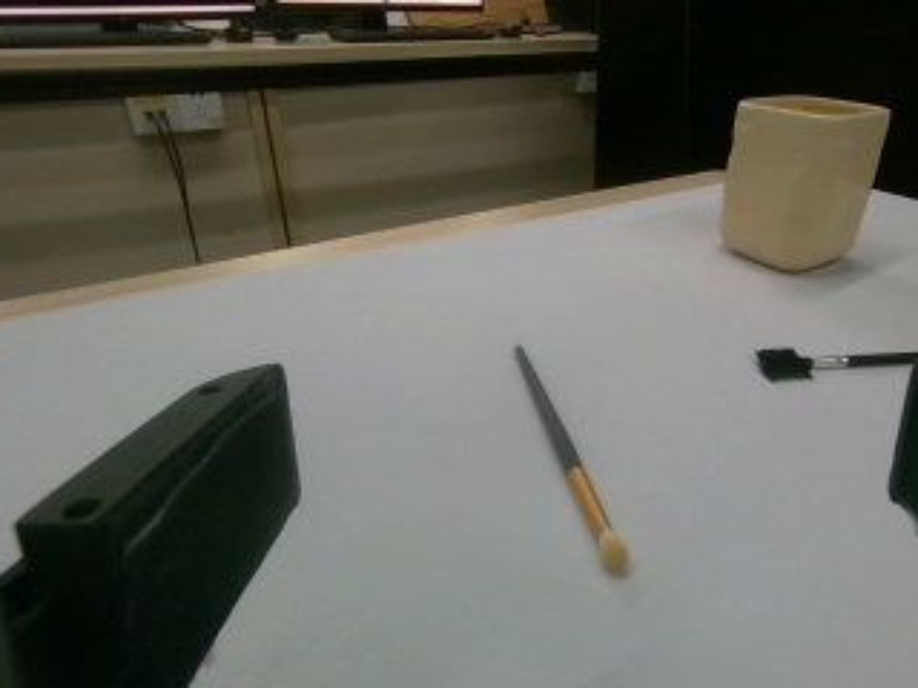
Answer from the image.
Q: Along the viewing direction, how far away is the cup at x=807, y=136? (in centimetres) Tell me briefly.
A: Looking through the camera, the cup at x=807, y=136 is about 40.3 centimetres away.
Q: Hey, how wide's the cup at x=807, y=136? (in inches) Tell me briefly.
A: The cup at x=807, y=136 measures 3.9 inches across.
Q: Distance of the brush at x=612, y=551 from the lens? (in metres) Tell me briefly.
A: From where the picture was taken, the brush at x=612, y=551 is about 0.214 metres away.
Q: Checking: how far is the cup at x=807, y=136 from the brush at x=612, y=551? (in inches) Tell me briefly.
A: distance from the cup at x=807, y=136 to the brush at x=612, y=551 is roughly 12.6 inches
